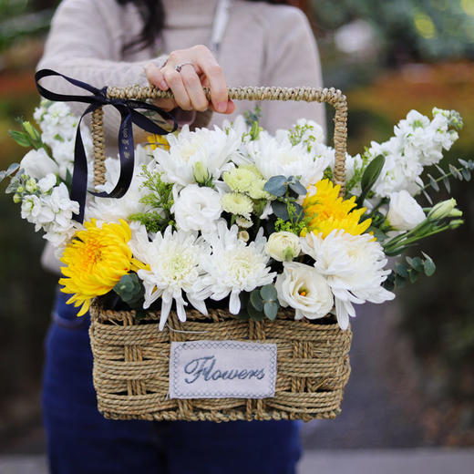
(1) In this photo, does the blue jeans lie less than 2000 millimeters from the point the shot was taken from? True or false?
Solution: true
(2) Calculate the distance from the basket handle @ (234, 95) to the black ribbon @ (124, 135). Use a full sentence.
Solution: The real-world distance between the basket handle @ (234, 95) and the black ribbon @ (124, 135) is approximately 125 millimeters.
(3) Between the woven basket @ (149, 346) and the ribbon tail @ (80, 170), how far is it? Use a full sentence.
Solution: Measured point to point, the ribbon tail @ (80, 170) and the woven basket @ (149, 346) are 202 millimeters apart.
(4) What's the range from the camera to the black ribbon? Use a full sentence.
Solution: The camera sees the black ribbon at a depth of 877 millimeters.
